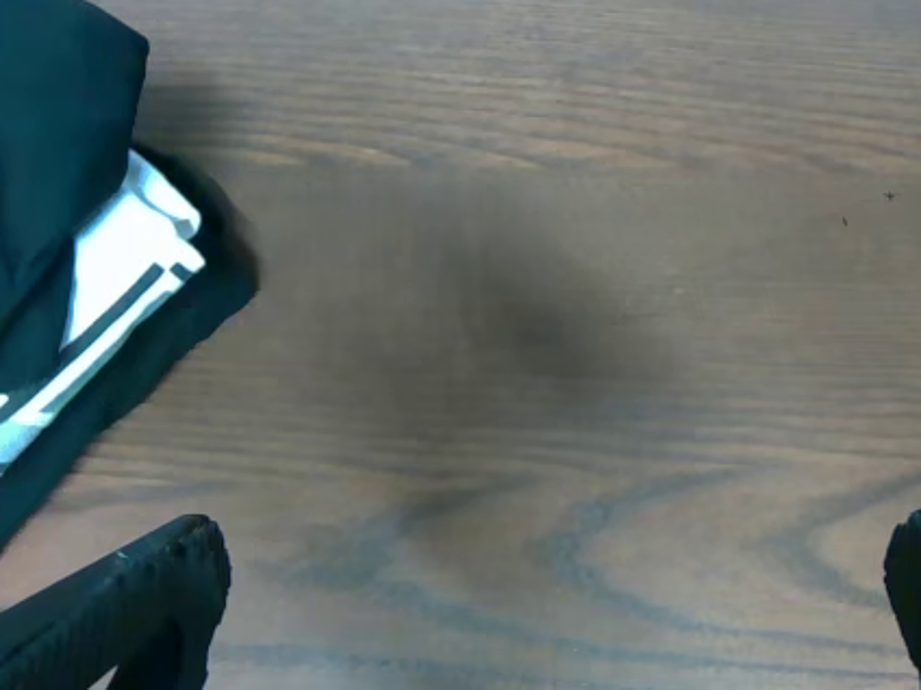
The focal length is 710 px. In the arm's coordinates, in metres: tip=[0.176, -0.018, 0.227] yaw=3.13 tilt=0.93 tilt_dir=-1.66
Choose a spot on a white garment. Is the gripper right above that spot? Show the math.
White garment: pixel (137, 259)
Where the gripper would land: (504, 624)
Gap right in the image: about -0.153 m
Gap up in the image: about 0.128 m
Image right, in the arm's axes = (cos(yaw), sin(yaw)) = (cos(3.13), sin(3.13)) = (-1.000, 0.012)
Image up, in the arm's axes = (-sin(yaw), cos(yaw)) = (-0.012, -1.000)
Move = gap right * image right + gap up * image up = -0.153 * (-1.000, 0.012) + 0.128 * (-0.012, -1.000) = (0.151, -0.130) m
Target = tip + move = (0.176, -0.018) + (0.151, -0.130) = (0.327, -0.148) m
Distance to move = sqrt(0.151^2 + (-0.130)^2) = 0.199 m
Lined up (within 0.02 m)? 0.199 >= 0.02, so no
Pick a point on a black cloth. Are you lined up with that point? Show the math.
Black cloth: pixel (3, 68)
Where the gripper would land: (504, 624)
Gap right in the image: about -0.199 m
Gap up in the image: about 0.183 m
Image right, in the arm's axes = (cos(yaw), sin(yaw)) = (cos(3.13), sin(3.13)) = (-1.000, 0.012)
Image up, in the arm's axes = (-sin(yaw), cos(yaw)) = (-0.012, -1.000)
Move = gap right * image right + gap up * image up = -0.199 * (-1.000, 0.012) + 0.183 * (-0.012, -1.000) = (0.197, -0.185) m
Target = tip + move = (0.176, -0.018) + (0.197, -0.185) = (0.373, -0.203) m
Distance to move = sqrt(0.197^2 + (-0.185)^2) = 0.270 m
Lined up (within 0.02 m)? 0.270 >= 0.02, so no
